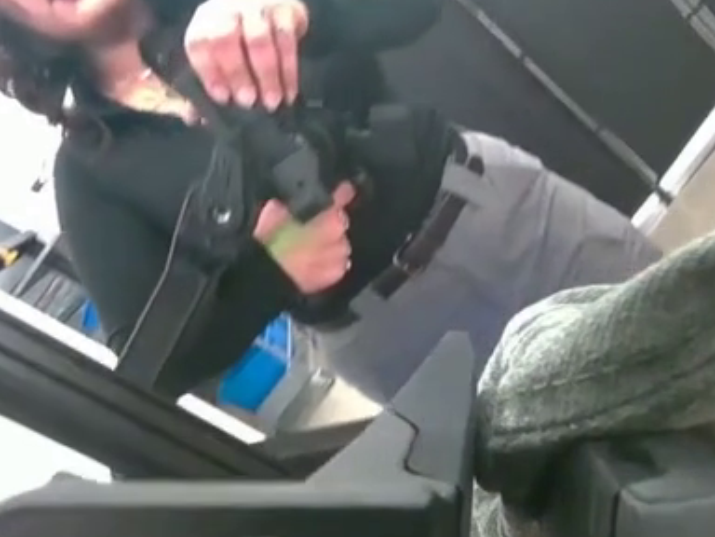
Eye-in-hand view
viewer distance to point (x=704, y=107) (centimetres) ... 213
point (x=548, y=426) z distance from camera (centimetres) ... 8
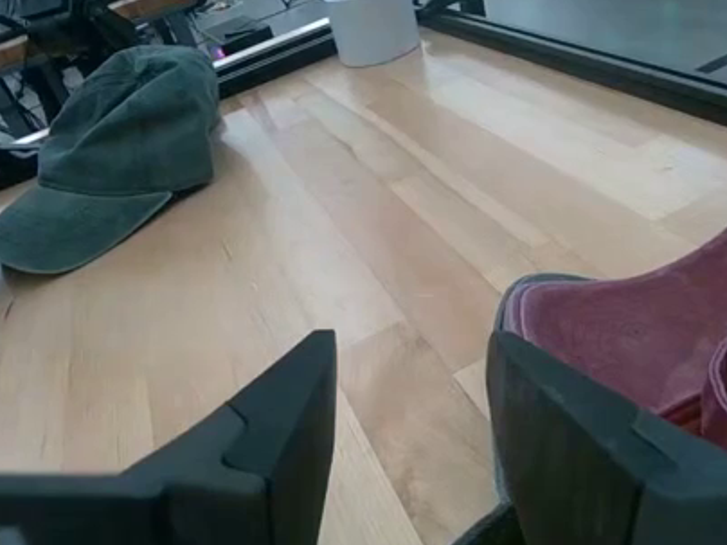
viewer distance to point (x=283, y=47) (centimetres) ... 75
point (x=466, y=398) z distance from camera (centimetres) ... 26
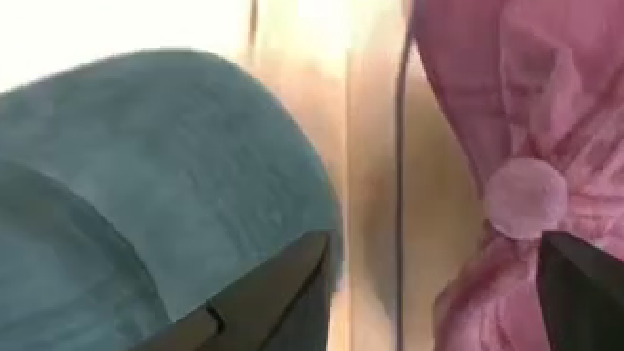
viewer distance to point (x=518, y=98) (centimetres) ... 15
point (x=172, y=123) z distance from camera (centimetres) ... 24
